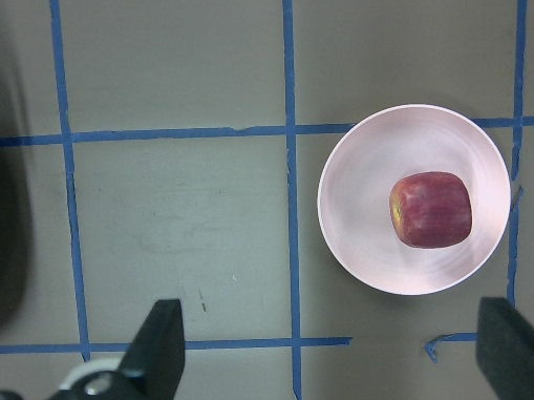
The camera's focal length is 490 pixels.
Input: What's the minimum gripper opening that fits around the apple?
Output: 0.074 m.
Input: Please work out how wide the bowl is.
Output: 0.194 m.
Input: Report the depth value at the apple.
Output: 0.446 m.
